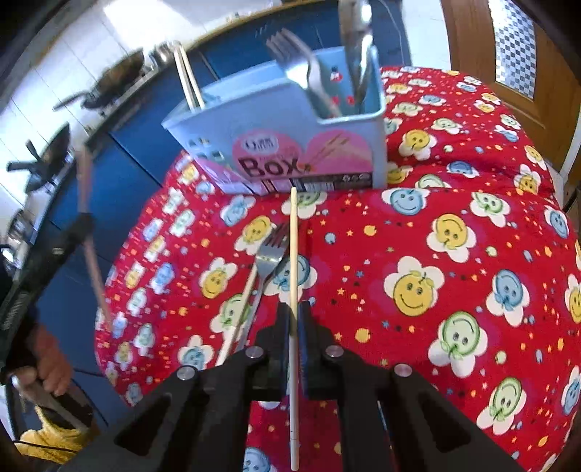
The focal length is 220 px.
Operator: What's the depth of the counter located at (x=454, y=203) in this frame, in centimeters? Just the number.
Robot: 13.3
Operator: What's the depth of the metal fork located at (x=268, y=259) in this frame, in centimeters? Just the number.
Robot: 16.5
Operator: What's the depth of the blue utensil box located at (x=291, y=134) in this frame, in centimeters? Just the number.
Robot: 14.3
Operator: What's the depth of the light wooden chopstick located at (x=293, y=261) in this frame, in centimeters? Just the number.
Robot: 13.1
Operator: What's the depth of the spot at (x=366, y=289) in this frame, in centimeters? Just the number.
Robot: 13.6
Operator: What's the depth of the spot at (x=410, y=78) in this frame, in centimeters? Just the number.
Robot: 24.1
